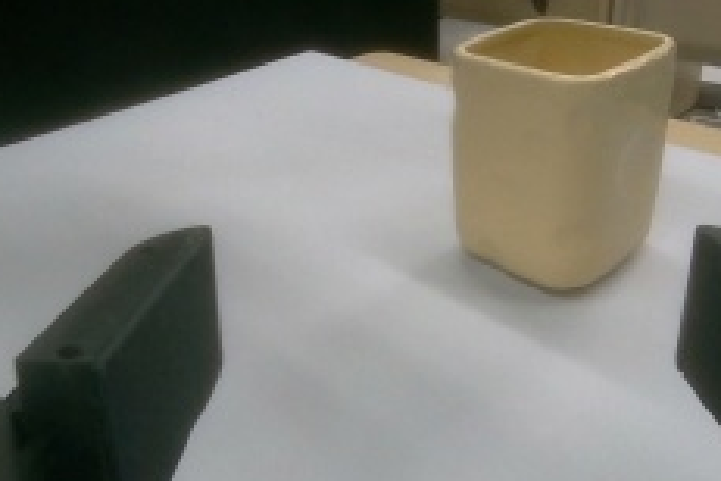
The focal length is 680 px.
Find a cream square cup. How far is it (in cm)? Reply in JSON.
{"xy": [560, 142], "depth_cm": 28.4}
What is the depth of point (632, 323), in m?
0.307
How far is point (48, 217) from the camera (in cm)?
43.5
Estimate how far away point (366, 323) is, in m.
0.320
